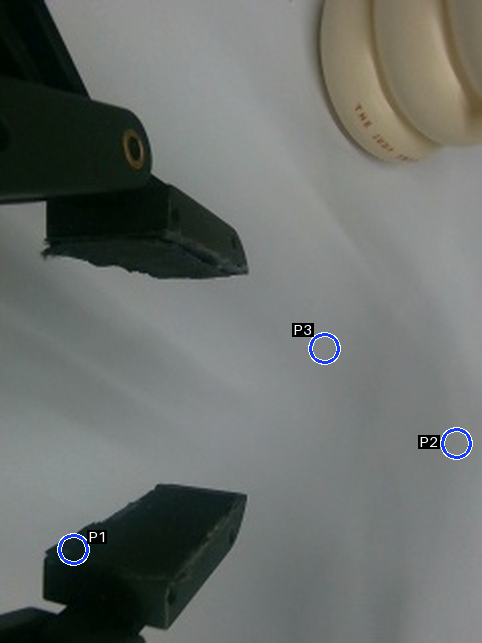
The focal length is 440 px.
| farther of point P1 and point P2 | Point P2. |
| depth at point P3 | 238 mm. |
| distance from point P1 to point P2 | 316 mm. |
